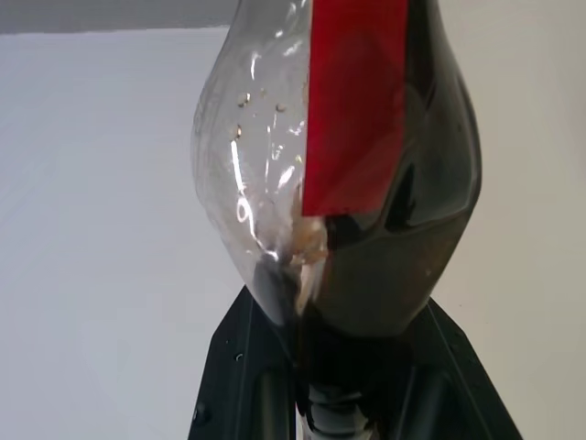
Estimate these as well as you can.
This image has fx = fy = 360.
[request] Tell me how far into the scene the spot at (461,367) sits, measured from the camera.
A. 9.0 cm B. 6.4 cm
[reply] B
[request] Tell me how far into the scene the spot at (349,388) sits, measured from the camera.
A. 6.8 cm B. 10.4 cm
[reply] A
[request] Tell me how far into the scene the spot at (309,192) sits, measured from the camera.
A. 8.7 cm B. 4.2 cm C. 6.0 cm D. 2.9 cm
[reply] C
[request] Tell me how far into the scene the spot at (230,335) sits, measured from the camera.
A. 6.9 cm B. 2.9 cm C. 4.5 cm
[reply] A
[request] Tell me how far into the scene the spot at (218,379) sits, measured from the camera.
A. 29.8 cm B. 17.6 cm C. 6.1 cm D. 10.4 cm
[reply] C
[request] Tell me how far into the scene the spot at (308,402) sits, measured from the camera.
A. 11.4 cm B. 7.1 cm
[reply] B
